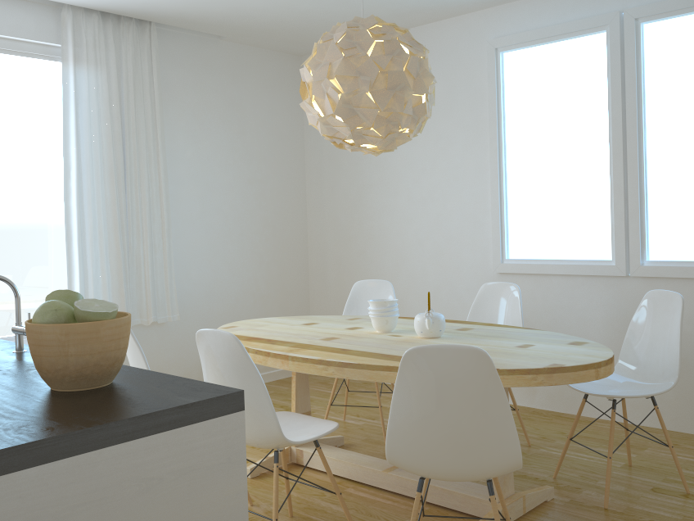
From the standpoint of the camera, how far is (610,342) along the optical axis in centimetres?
441

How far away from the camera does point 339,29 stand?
3.21 metres

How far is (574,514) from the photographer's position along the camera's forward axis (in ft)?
10.2

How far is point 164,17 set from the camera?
4.92 m

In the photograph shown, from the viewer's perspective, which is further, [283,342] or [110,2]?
[110,2]

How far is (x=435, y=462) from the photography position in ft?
7.45

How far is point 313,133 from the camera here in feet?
20.1

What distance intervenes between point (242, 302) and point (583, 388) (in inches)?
121

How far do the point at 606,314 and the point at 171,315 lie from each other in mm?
2932

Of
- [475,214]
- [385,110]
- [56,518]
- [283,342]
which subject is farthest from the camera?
[475,214]

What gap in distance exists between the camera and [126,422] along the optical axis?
126 cm

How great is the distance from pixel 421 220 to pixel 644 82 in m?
1.86

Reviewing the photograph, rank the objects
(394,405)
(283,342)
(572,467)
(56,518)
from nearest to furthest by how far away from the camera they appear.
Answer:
(56,518)
(394,405)
(283,342)
(572,467)

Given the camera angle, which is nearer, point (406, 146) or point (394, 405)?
point (394, 405)

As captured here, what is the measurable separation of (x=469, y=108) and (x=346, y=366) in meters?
2.76

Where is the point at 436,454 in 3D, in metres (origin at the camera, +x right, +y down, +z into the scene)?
(0.28, 0.60, 2.26)

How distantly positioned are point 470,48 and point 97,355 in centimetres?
411

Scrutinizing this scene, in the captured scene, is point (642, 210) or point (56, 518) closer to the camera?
point (56, 518)

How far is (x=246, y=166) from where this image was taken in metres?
5.75

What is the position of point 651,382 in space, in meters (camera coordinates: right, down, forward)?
(1.43, 0.57, 3.38)

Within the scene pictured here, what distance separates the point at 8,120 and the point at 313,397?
275 centimetres

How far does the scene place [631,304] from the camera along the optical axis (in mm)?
4310

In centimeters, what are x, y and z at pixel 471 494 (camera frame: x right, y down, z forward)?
(53, 100, 311)
